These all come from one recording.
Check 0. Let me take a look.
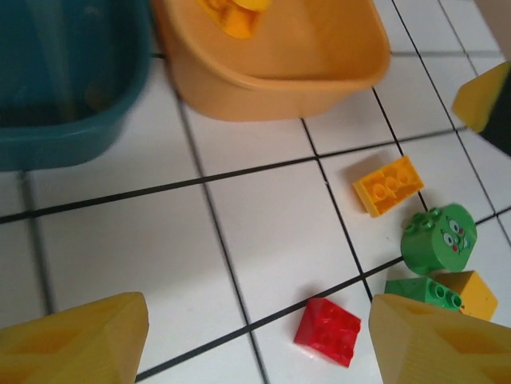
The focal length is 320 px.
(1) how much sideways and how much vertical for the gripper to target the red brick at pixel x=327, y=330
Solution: 4.4 cm right; 9.1 cm down.
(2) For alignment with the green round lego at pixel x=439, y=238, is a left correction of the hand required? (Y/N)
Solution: N.
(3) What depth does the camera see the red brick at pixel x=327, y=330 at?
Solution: 19.6 cm.
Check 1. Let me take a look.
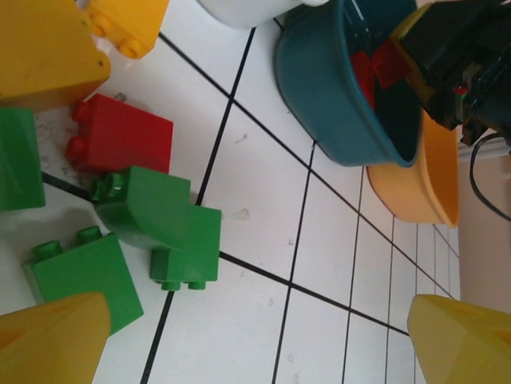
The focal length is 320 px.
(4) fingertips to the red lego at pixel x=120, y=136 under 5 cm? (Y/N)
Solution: N.
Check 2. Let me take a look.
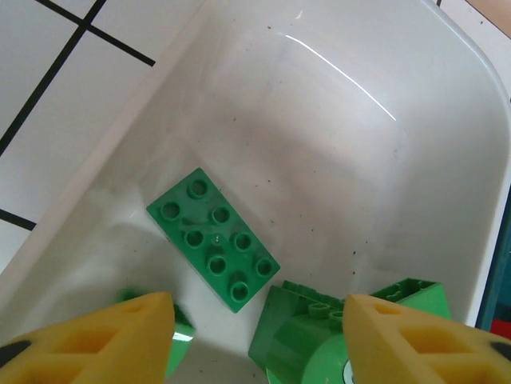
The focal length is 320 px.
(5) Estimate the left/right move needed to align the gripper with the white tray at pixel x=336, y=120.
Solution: 5.0 cm right.
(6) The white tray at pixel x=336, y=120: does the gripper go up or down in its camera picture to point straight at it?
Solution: Up.
